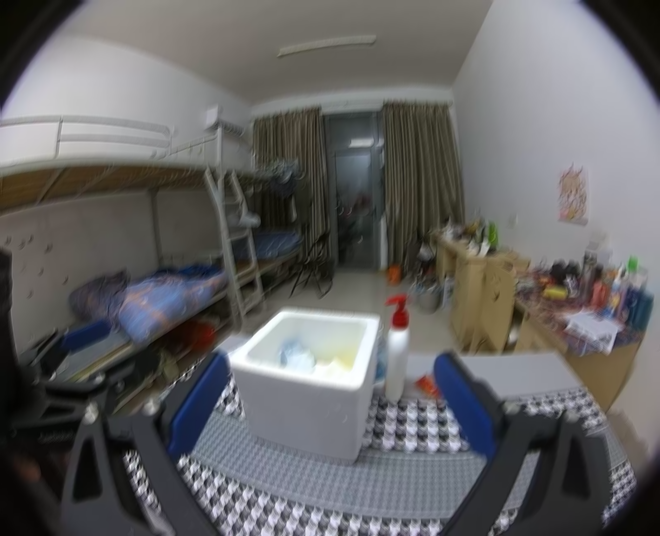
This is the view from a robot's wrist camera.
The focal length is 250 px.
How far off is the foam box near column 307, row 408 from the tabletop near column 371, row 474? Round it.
14 cm.

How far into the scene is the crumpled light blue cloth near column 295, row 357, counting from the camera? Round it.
37 cm.

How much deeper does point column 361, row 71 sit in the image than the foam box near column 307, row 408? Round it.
232 cm.

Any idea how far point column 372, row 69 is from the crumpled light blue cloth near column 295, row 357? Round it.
371 cm.

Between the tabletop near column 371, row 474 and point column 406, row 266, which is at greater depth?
Point column 406, row 266.

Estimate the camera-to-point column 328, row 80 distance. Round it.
283 cm.

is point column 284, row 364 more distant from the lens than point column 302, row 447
Yep.

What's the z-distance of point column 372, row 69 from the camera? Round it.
250 cm.

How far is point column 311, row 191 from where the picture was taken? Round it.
363 cm.

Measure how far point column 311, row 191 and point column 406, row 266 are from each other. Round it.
176 cm.

